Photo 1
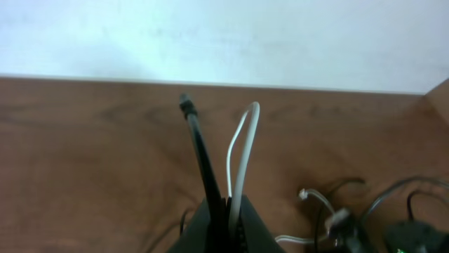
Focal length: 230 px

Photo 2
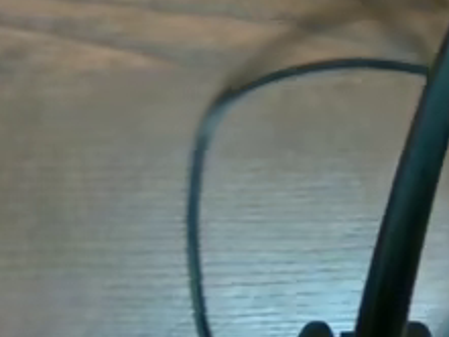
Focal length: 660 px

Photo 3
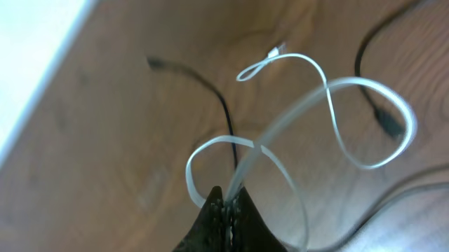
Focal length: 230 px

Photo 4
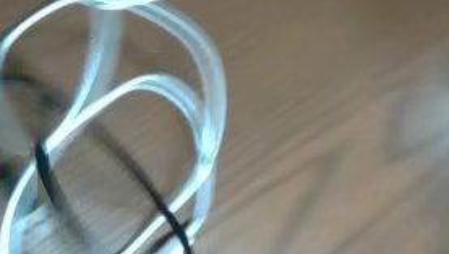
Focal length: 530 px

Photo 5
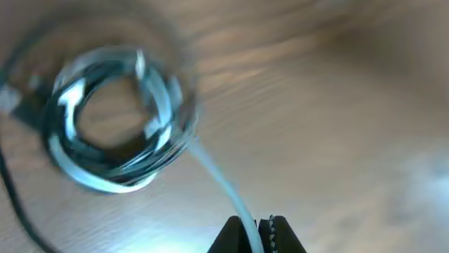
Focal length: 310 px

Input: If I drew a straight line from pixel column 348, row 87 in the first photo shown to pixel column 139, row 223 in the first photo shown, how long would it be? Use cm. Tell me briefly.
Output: Straight line: 70.7 centimetres.
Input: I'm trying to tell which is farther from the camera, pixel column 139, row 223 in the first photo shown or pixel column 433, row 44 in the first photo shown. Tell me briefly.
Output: Pixel column 433, row 44 in the first photo shown is further.
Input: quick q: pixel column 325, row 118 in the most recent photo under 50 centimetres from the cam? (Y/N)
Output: Y
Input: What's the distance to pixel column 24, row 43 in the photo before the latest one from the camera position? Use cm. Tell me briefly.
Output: Close to 26.1 centimetres.
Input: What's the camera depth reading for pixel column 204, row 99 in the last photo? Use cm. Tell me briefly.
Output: Roughly 28.4 centimetres.
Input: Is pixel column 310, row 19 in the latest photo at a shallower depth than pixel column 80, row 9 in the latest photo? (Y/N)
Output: N
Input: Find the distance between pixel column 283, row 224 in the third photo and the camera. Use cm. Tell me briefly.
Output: Estimated at 29.4 centimetres.
